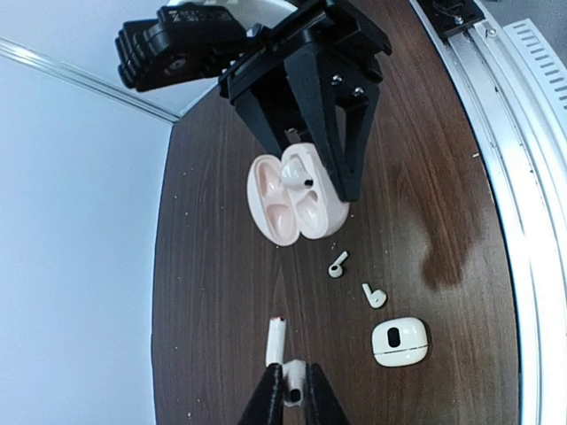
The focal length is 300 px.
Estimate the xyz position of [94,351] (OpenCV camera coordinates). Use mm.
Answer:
(-445, 293, 532)

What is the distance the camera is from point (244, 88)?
16.1cm

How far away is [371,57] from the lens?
0.153m

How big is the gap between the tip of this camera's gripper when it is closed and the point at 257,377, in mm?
332

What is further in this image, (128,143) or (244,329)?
(128,143)

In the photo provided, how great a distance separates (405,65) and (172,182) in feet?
1.952

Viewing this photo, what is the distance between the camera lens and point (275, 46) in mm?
144

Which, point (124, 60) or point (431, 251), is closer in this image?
point (124, 60)

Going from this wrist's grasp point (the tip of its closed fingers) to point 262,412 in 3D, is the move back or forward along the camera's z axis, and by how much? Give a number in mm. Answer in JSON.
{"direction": "back", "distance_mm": 29}

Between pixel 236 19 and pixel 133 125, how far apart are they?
0.781 meters

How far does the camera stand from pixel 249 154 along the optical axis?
19.77 inches

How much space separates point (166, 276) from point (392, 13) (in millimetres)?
663

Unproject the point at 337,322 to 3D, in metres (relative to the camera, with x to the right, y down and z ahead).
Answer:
(0.052, 0.113, 0.317)

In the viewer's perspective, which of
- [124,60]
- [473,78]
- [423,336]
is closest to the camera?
[124,60]

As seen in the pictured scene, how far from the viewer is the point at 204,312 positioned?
1.614 ft

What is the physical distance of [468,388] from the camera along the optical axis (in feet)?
0.679

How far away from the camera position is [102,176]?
655mm

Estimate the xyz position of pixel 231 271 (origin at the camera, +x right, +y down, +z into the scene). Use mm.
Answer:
(-94, 79, 462)

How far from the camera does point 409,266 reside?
278 millimetres

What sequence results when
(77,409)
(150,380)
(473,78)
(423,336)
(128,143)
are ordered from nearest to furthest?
(423,336)
(473,78)
(77,409)
(150,380)
(128,143)

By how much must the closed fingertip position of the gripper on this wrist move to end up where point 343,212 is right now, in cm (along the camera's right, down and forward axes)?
(2.6, -5.8, 5.9)

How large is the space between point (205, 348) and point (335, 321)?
268mm

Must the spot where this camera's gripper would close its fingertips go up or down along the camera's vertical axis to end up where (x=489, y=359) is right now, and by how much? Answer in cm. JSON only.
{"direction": "down", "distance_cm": 6.7}

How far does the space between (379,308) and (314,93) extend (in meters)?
0.230

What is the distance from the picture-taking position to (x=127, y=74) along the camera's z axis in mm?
98

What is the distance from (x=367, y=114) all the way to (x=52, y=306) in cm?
69.7

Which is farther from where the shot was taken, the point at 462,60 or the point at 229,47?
the point at 462,60
